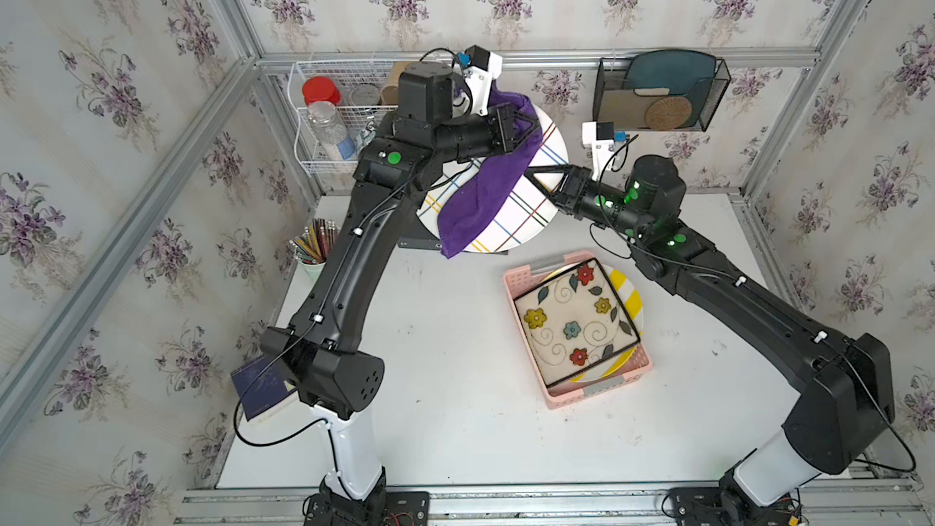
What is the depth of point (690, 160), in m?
1.212
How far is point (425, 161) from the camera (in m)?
0.514
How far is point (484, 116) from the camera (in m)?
0.612
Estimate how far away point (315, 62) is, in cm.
93.5
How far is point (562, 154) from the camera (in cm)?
68.6
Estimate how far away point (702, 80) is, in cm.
92.5
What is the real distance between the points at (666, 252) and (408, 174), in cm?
33.0
